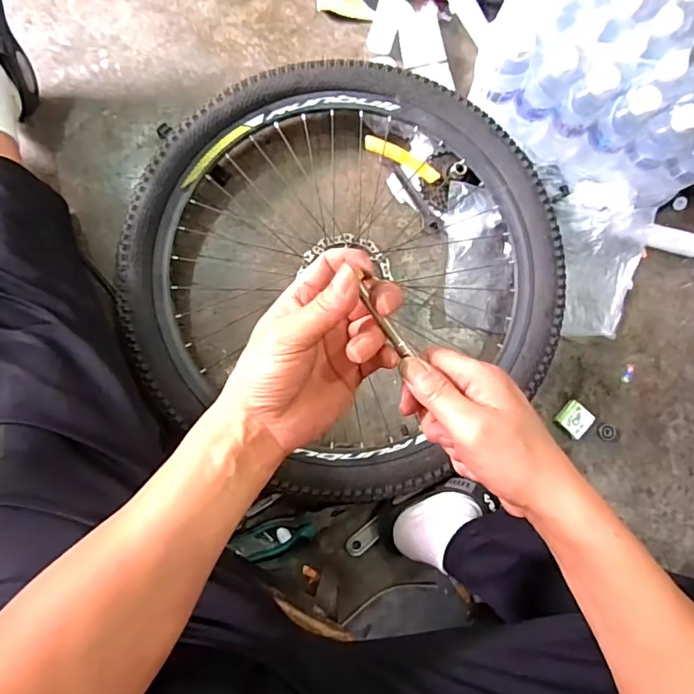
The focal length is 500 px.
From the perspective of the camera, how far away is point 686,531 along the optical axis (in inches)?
31.88

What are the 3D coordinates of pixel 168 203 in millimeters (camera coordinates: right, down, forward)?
(-262, -210, 738)

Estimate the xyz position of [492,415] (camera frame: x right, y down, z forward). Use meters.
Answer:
(0.088, 0.041, 0.299)

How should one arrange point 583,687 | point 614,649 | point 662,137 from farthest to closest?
point 662,137 → point 583,687 → point 614,649

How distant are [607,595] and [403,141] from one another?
0.720 metres

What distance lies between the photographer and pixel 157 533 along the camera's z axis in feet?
0.987

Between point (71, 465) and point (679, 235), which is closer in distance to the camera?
point (71, 465)

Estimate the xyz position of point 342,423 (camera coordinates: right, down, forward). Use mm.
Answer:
(-7, 121, 794)

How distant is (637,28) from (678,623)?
748 millimetres

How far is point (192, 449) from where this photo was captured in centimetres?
32.8

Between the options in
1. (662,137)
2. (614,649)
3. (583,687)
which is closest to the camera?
(614,649)

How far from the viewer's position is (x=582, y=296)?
82.2 centimetres

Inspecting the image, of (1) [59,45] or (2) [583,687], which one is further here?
(1) [59,45]

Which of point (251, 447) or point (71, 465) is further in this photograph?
point (71, 465)

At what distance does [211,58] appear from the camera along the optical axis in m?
0.843

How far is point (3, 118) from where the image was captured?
709 mm

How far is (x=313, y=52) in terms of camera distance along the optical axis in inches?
33.66

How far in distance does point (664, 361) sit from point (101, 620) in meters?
0.888

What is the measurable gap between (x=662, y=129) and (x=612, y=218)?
5.99 inches

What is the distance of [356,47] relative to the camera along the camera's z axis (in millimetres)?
856

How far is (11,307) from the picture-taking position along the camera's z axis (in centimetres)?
59.3

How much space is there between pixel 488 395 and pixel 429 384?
37 mm

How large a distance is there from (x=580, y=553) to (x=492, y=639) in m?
0.164
